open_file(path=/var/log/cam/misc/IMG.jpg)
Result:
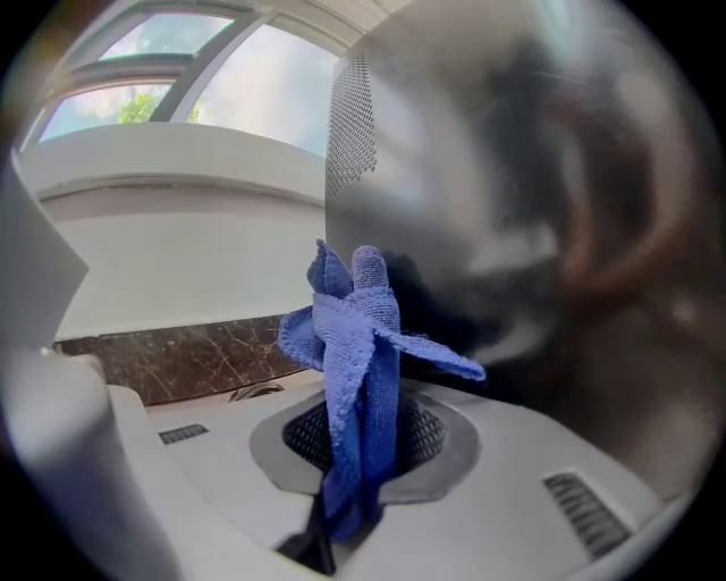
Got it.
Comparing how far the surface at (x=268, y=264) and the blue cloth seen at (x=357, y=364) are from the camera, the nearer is the blue cloth seen at (x=357, y=364).
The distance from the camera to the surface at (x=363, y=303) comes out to 8.3 cm.
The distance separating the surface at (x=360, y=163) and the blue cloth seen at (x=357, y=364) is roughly 13.4 cm.
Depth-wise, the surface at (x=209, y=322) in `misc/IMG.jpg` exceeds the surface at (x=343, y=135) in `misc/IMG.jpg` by 6.1 cm.
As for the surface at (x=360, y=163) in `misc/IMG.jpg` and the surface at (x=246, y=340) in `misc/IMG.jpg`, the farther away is the surface at (x=246, y=340) in `misc/IMG.jpg`.
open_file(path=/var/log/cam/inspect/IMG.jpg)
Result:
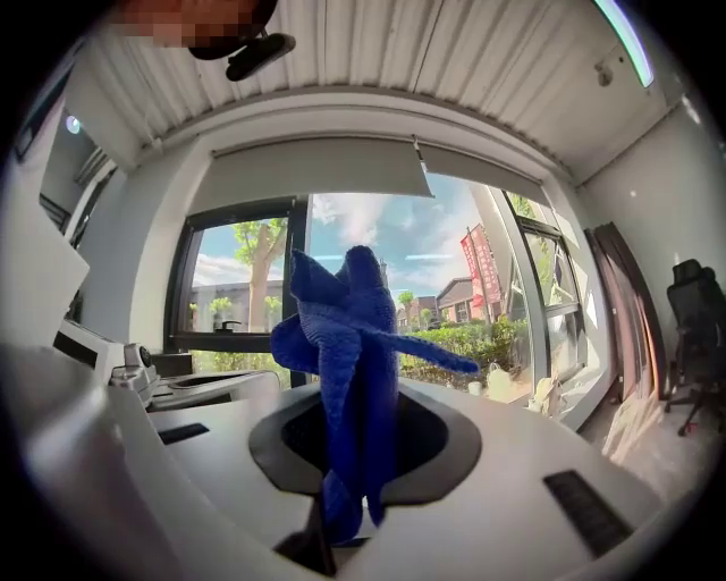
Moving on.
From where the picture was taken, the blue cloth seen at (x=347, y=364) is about 6.7 cm away.
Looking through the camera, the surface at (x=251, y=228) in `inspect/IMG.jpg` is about 91.7 cm away.
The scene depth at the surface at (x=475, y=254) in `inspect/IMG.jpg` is 118.3 cm.
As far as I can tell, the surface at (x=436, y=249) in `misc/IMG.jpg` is 9.5 cm from the camera.
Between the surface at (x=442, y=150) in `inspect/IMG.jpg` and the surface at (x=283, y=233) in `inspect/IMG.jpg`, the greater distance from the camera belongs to the surface at (x=442, y=150) in `inspect/IMG.jpg`.
